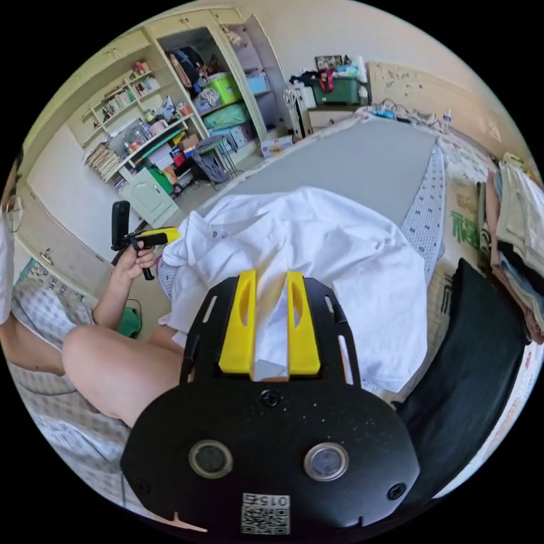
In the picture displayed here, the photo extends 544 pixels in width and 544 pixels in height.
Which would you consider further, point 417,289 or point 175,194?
point 175,194

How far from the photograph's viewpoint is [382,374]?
0.162 m

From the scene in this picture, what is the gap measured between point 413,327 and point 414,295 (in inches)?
2.02

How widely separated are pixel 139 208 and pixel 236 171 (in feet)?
5.486

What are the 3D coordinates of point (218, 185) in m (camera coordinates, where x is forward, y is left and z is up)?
(2.186, 0.855, 1.443)

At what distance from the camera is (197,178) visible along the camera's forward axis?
252.3 cm

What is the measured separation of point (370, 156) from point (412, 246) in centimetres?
46.9

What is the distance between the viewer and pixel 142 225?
247.8 centimetres

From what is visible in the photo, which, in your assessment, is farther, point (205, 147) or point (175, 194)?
point (175, 194)

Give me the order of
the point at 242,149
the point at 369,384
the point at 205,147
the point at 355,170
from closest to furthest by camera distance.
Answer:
the point at 369,384, the point at 355,170, the point at 205,147, the point at 242,149

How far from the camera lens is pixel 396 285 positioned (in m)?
0.201

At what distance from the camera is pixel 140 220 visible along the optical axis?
240.1 cm

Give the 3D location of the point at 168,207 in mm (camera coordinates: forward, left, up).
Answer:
(2159, 1724, 1166)

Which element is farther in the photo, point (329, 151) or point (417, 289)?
point (329, 151)

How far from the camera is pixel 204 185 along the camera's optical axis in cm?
238.1

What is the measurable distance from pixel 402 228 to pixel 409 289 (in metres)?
0.147

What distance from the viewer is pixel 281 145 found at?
6.669ft

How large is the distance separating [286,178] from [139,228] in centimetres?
338.6

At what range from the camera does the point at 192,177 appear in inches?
100.54

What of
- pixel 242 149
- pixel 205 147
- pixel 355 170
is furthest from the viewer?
pixel 242 149

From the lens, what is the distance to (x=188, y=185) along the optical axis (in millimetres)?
2596

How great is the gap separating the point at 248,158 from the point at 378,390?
3343 millimetres

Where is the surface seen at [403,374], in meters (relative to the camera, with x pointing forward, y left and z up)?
(0.151, -0.177, -0.130)
